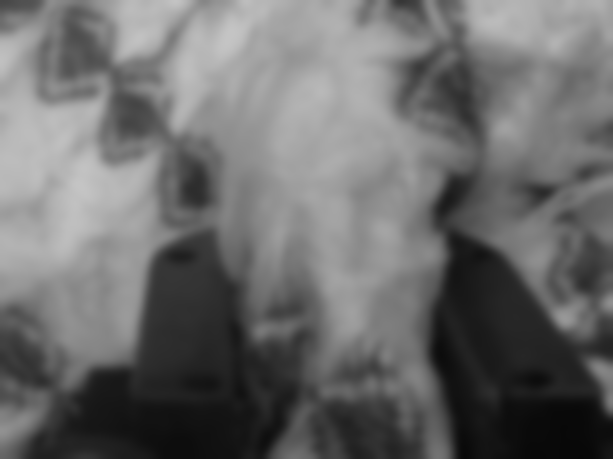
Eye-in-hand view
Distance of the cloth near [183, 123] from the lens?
4.0 in
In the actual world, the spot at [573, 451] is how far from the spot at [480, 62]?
1.5 in
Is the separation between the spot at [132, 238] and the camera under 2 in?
no
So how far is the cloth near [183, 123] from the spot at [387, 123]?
0.9 in
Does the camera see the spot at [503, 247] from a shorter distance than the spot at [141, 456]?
no
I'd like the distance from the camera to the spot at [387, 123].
3.5 in
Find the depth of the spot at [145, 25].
4.3 in
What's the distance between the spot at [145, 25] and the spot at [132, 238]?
1.1 in
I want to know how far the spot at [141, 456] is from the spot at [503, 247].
1.8 in
